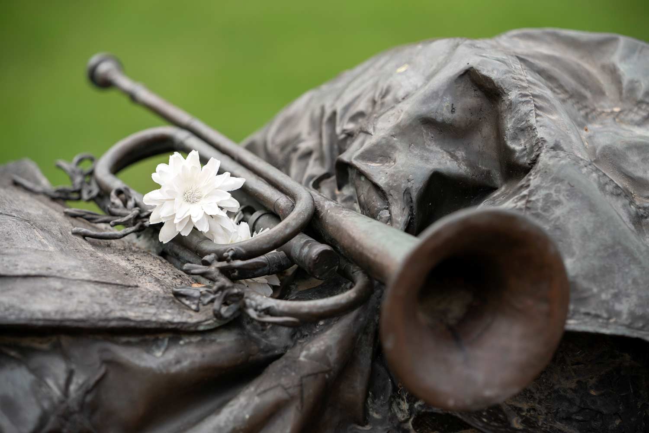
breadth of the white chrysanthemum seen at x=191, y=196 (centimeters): 6.4
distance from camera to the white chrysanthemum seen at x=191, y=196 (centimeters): 63.4
